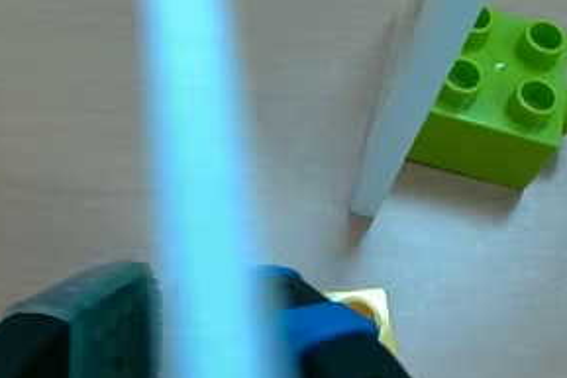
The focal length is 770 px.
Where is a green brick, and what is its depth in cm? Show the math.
Pixel: (495, 104)
Opposite edges: (477, 178), (556, 25)
Size in the image = √((556 - 477)² + (178 - 25)²) = 172 px
Actual size ≈ 3.8 cm
Distance = focal length · actual size / size in the image = 770 · 3.8 / 172 = 17.0 cm
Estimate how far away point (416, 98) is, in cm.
13.4
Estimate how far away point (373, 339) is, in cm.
9.8
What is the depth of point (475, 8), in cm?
11.2
